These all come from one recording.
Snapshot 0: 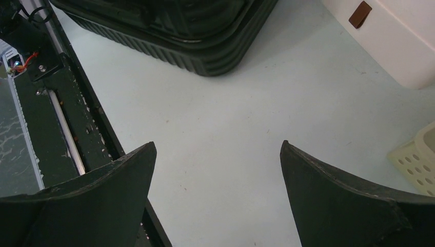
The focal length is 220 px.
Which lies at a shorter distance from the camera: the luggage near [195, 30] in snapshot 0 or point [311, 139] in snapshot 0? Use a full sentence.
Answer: From the camera's viewpoint, the closer of the luggage near [195, 30] in snapshot 0 and point [311, 139] in snapshot 0 is the luggage near [195, 30] in snapshot 0.
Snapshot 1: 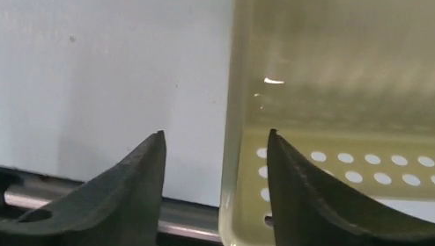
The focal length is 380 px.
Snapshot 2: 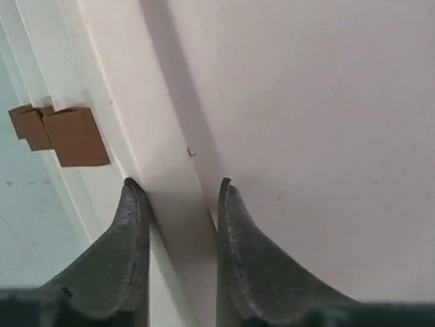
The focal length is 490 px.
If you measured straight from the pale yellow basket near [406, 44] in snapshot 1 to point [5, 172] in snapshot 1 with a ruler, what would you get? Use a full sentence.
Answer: The distance of the pale yellow basket near [406, 44] in snapshot 1 from point [5, 172] in snapshot 1 is about 26.0 cm.
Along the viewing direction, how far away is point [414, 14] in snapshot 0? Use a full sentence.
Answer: The distance between the lens and point [414, 14] in snapshot 0 is 27.9 cm.
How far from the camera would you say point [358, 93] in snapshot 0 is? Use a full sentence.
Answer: Relative to the camera, point [358, 93] in snapshot 0 sits at a depth of 34.8 cm.
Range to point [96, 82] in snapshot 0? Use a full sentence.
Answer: The range from the camera to point [96, 82] in snapshot 0 is 43.9 cm.
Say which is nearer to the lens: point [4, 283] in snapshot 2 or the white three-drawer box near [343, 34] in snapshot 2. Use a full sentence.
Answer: In the comparison between point [4, 283] in snapshot 2 and the white three-drawer box near [343, 34] in snapshot 2, the closer to the camera is the white three-drawer box near [343, 34] in snapshot 2.
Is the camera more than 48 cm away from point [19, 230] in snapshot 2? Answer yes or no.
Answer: No
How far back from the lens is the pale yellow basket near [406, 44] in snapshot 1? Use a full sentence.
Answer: The image puts the pale yellow basket near [406, 44] in snapshot 1 at a depth of 20.1 cm.
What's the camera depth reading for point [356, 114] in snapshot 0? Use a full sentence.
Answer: The range from the camera to point [356, 114] in snapshot 0 is 33.6 cm.
